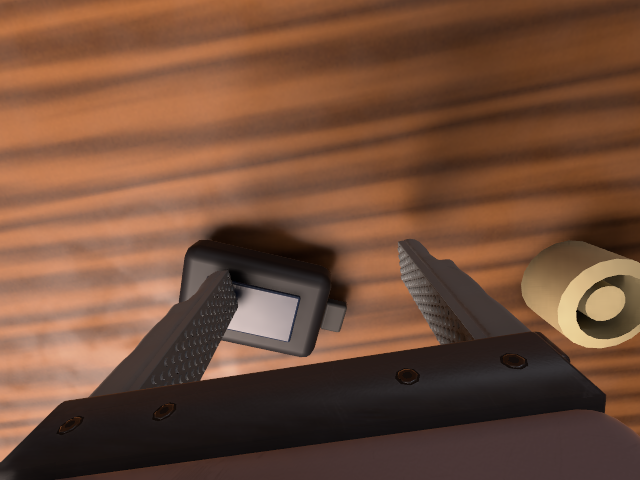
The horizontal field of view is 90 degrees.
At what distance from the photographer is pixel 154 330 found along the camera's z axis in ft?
0.414

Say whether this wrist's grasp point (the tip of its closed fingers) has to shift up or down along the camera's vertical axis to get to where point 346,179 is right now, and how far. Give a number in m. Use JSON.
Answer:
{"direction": "up", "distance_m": 0.057}

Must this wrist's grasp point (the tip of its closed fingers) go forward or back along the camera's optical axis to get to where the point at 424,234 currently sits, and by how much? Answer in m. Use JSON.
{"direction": "forward", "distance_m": 0.023}

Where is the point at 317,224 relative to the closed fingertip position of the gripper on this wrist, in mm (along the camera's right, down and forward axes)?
(1, -30, 21)

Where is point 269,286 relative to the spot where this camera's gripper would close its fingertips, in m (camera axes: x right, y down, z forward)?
(-0.027, 0.007, 0.005)

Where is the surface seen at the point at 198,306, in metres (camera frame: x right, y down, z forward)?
(-0.054, 0.029, 0.142)

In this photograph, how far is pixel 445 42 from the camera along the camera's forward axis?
0.177m

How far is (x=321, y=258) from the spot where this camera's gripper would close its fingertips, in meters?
0.029

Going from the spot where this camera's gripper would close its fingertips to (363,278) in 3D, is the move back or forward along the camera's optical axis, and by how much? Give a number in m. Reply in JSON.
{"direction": "forward", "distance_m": 0.032}

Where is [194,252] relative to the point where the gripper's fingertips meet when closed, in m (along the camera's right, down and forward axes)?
(-0.070, -0.013, 0.002)

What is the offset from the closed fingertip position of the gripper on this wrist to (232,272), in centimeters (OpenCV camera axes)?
(-4.8, -0.1, 0.3)

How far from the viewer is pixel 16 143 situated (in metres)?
0.194

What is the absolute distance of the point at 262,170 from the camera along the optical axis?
19.7 centimetres

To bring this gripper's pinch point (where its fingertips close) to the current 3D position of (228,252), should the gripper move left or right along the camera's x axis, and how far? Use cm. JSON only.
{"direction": "left", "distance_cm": 5.2}

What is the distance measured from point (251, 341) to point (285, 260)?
0.180 feet

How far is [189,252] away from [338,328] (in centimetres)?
10.3

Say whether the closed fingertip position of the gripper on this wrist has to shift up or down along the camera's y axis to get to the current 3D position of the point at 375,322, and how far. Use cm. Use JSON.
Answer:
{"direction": "down", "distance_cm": 3.8}

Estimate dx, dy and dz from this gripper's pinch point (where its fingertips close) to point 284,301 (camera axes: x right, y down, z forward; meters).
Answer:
(-0.018, 0.016, 0.005)

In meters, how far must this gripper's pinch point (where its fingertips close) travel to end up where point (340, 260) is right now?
0.033

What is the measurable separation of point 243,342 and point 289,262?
2.29 inches
